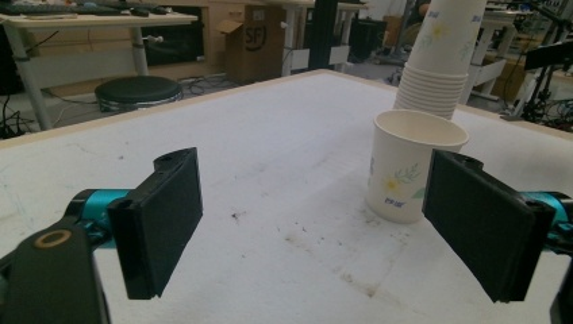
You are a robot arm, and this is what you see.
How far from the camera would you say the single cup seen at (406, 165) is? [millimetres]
It's 226mm away.
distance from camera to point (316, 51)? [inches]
Approximately 57.6in.
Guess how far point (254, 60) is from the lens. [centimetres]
248.4cm from the camera.
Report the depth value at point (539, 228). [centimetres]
About 6.3cm.
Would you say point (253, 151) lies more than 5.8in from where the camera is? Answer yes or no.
yes
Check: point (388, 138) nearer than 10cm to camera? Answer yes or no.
no
